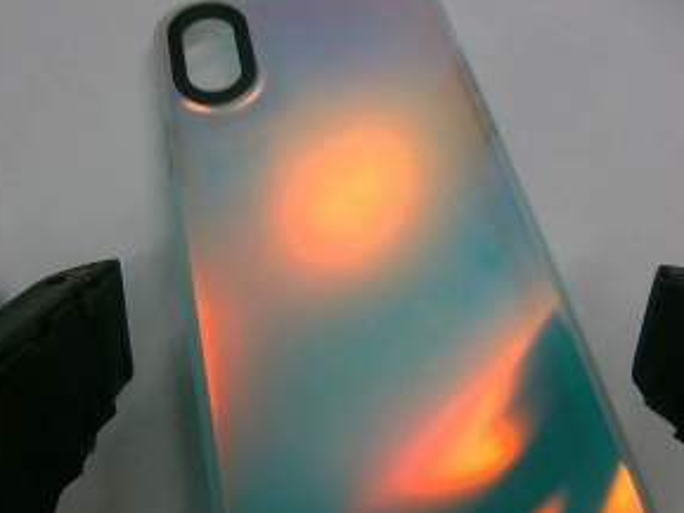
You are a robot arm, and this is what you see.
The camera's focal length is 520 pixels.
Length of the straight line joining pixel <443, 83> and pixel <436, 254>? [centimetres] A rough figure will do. 5 centimetres
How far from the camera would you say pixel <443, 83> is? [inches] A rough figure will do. 5 inches
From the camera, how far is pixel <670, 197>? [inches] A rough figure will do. 5 inches
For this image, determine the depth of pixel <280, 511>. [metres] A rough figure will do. 0.09 metres
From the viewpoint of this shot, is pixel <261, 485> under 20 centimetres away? Yes
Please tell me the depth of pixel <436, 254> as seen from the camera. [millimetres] 115 millimetres
